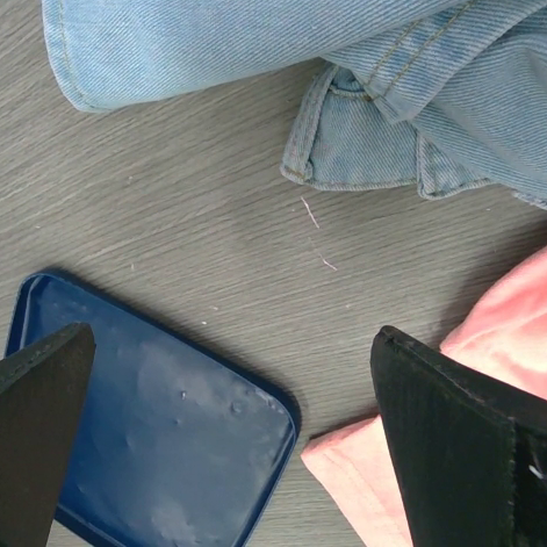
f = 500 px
What is the distance that the fingertips are from the blue tray at (187, 436)?
A. 172 mm
B. 419 mm
C. 269 mm
D. 654 mm
A
